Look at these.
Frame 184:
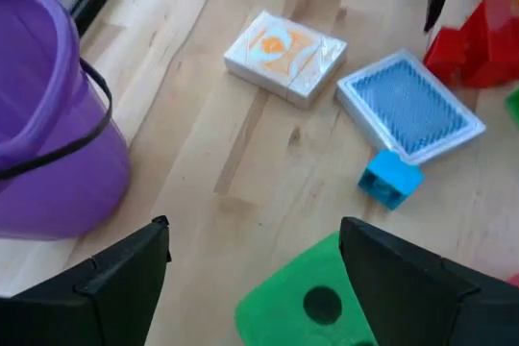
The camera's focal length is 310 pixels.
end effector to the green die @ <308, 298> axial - 1.8cm.
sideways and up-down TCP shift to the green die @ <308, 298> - 2.7cm to the right, 4.6cm down.
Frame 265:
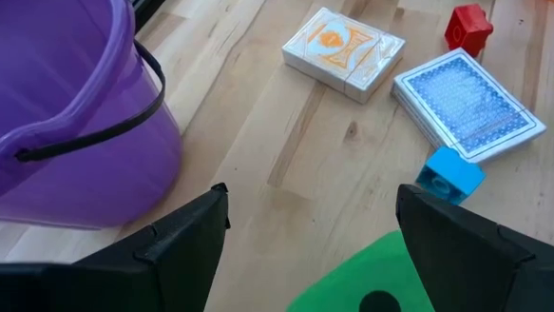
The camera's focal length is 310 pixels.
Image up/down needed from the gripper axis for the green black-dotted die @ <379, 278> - Down.
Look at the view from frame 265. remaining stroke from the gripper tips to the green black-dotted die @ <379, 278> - 0.7cm.
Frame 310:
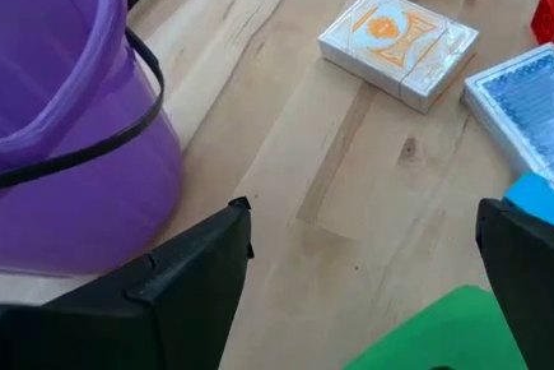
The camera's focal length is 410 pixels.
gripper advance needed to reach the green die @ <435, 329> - 1.2cm.
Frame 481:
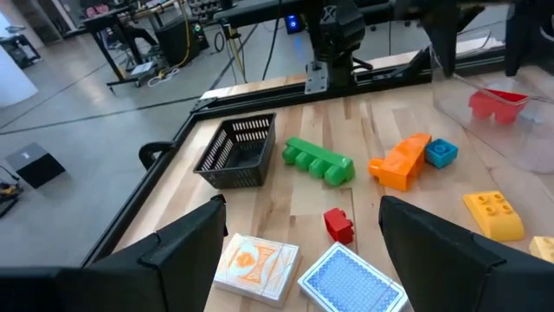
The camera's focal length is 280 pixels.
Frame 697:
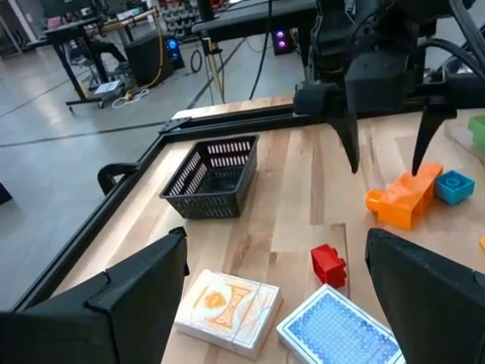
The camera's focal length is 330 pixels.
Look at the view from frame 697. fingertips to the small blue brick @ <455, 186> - 34.4cm.
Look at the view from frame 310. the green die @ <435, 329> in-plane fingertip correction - 2.5cm to the right, 5.0cm down.
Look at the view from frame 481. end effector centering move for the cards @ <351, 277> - 6.2cm to the right, 15.3cm down.
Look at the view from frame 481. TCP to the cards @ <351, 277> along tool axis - 12.7cm.
